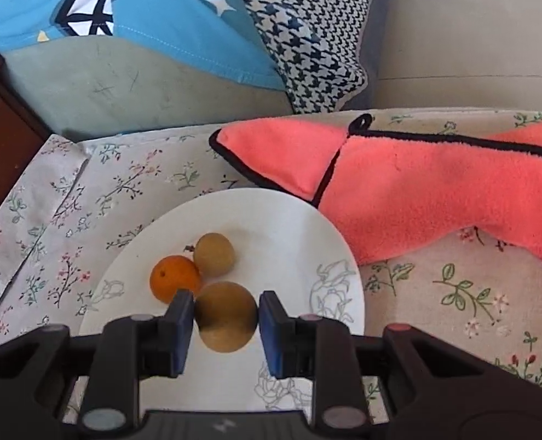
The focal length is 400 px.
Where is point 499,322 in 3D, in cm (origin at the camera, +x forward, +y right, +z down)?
(18.7, 12.2, 5.4)

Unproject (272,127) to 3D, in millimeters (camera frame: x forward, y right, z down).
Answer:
(301, 2, -69)

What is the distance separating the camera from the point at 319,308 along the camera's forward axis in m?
0.218

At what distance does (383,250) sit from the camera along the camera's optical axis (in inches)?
8.84

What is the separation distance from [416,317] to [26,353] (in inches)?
7.49

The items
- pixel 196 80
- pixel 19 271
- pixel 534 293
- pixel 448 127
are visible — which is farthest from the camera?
pixel 19 271

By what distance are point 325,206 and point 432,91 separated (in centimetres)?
63.6

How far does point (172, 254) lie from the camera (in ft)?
0.954

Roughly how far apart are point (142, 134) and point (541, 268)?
38.7 centimetres

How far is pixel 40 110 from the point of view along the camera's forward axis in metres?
0.450

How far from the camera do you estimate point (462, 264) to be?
8.44 inches

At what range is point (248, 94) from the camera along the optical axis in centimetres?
35.7

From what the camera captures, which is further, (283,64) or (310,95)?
(310,95)

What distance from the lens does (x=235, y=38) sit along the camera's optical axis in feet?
1.022

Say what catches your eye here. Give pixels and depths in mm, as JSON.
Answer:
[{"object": "brown round fruit", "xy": [226, 316], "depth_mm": 135}]

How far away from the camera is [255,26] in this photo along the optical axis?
1.159ft

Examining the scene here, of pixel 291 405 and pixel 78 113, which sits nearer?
pixel 291 405

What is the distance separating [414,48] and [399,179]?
2.531ft
